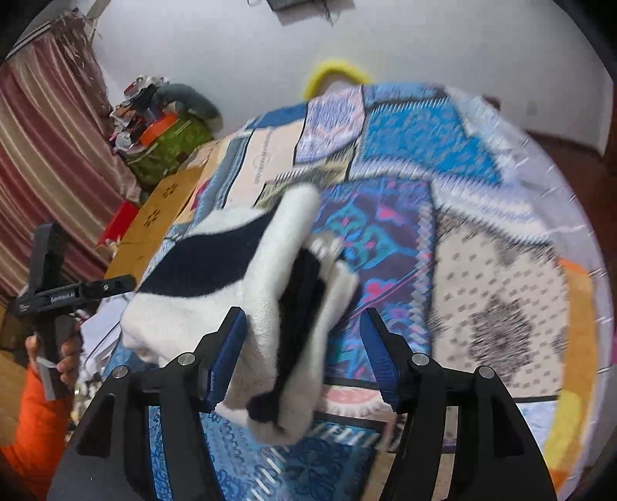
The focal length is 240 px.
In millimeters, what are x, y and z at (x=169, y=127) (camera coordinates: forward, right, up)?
(1246, -878, 856)

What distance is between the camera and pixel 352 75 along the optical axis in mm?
1046

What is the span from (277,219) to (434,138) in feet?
1.35

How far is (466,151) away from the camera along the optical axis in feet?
1.09

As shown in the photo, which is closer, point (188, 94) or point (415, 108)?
point (415, 108)

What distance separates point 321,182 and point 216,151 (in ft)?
1.63

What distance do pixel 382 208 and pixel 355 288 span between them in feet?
0.37

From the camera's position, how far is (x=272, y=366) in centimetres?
12.4

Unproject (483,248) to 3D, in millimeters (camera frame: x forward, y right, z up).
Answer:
(216, 210, 9)

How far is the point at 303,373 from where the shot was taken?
0.496 ft

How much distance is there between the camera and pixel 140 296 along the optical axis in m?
0.21

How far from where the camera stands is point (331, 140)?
0.51 m

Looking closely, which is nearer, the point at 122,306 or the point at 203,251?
the point at 203,251

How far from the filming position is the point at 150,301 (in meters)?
0.19

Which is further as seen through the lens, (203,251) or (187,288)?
(203,251)

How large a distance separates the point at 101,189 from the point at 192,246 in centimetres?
173.3

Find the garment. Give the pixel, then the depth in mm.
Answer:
(270, 289), 140 mm

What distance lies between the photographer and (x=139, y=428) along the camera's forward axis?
0.05m
